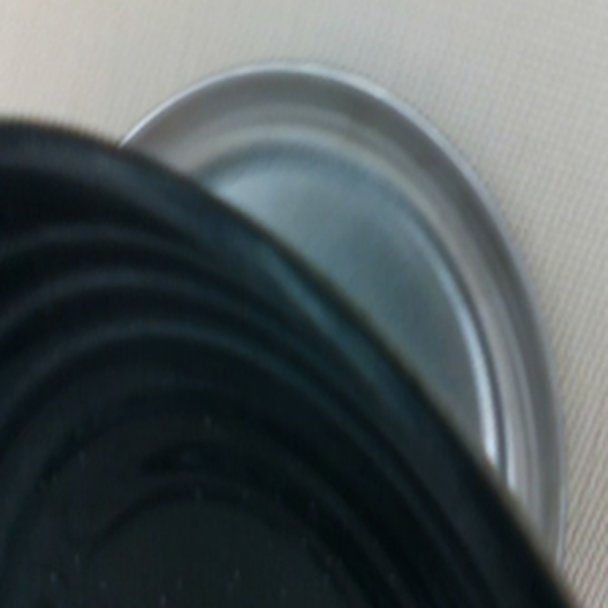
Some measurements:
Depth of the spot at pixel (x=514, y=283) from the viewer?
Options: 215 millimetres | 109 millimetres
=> 215 millimetres
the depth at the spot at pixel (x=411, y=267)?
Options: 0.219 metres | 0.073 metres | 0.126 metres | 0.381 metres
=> 0.219 metres
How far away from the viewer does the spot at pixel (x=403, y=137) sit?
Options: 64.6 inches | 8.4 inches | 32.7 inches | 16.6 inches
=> 8.4 inches
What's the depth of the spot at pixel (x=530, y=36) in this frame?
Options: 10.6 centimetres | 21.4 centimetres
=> 21.4 centimetres
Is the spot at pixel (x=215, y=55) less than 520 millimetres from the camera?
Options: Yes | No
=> Yes
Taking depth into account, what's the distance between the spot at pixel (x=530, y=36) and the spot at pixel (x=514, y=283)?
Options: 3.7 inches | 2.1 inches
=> 2.1 inches
